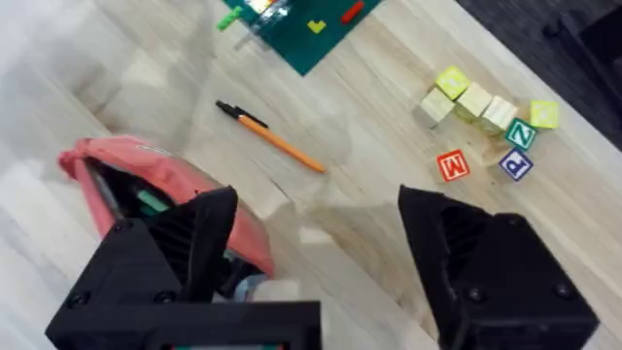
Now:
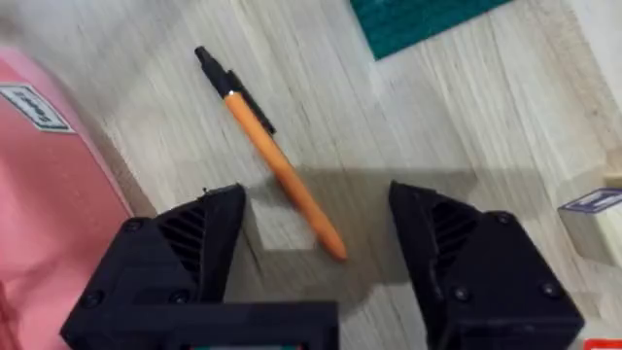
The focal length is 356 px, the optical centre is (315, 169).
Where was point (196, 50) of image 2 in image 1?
[216, 103]
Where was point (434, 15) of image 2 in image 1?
[321, 46]
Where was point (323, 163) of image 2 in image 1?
[297, 133]
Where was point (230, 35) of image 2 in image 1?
[229, 90]
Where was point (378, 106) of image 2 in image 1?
[312, 96]
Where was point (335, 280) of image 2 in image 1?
[325, 185]
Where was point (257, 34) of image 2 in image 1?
[241, 85]
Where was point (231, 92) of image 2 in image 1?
[240, 116]
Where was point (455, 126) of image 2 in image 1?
[351, 92]
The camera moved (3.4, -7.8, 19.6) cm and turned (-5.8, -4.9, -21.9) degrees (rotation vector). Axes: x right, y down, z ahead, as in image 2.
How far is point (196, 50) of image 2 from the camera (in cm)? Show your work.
Same point in image 1: (216, 103)
Lens distortion: small
Corrected for the turn = (216, 103) rotated by (5.8, 4.9, 21.9) degrees = (284, 40)
Parallax in x = 284 - 196 = 88 px
Pixels from centre = 284 - 315 = -31 px
Depth = (focal length · move right - pixels from centre · move ahead) / parallax = (356 · 3.4 - (-31) · 19.6) / 88 = (1210.4 - (-607.6)) / 88 = 1818 / 88 = 20.7 cm
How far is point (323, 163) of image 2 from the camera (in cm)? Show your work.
Same point in image 1: (297, 133)
Lens distortion: small
Corrected for the turn = (297, 133) rotated by (5.8, 4.9, 21.9) degrees = (349, 98)
Parallax in y = 98 - 163 = -65 px
Pixels from centre = 98 - 169 = -71 px
Depth = (focal length · move down - pixels from centre · move ahead) / parallax = (356 · (-7.8) - (-71) · 19.6) / (-65) = (-2776.8 - (-1391.6)) / (-65) = -1385.2 / (-65) = 21.3 cm
